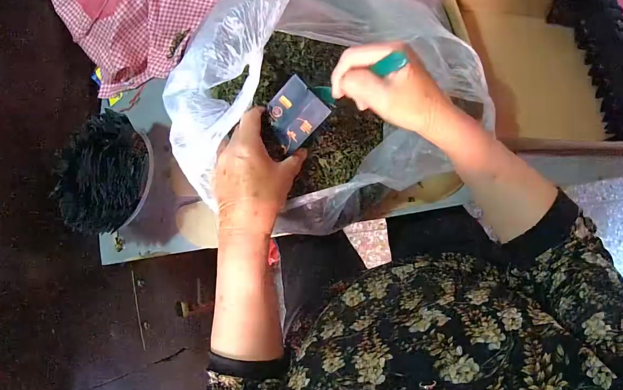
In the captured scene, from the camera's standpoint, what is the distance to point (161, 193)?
0.518m

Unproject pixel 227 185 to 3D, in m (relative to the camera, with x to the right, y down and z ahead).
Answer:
(-0.080, -0.010, 0.307)

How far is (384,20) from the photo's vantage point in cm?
36.1

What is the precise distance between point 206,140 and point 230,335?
196 millimetres

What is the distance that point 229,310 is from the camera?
0.292 m

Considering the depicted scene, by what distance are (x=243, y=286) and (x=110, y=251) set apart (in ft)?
1.271

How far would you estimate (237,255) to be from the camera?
29.0cm

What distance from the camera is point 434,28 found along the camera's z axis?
0.331m

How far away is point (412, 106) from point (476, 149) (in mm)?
69

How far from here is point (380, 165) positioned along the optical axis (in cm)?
37.7

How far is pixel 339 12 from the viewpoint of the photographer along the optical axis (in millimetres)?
375

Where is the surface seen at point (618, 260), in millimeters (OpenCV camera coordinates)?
(1175, 216, 829)

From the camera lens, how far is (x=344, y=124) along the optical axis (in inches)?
15.30

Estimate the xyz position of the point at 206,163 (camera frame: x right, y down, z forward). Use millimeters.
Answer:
(-110, -34, 333)

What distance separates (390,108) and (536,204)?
156mm

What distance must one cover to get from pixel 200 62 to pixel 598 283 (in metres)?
0.384

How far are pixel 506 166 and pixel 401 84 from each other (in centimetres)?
11.8

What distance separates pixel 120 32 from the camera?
476mm
